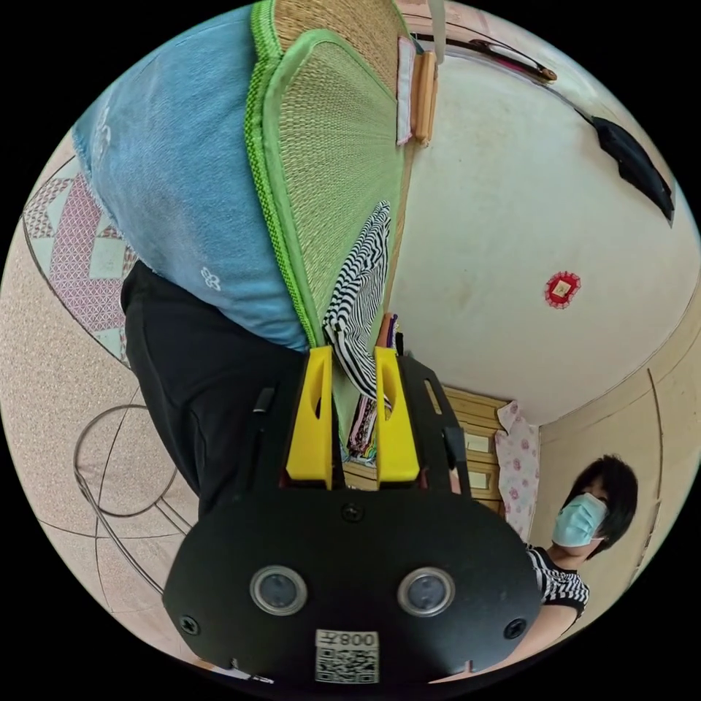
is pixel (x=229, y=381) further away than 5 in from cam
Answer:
Yep.
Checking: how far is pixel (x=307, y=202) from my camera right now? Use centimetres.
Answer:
15.6 cm.
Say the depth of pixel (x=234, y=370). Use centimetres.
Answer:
21.4 cm.
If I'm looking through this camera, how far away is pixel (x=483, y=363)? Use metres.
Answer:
2.023 m.
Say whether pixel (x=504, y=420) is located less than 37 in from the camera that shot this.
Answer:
Nope.
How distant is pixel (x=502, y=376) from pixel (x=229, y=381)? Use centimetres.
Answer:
268.3 cm.
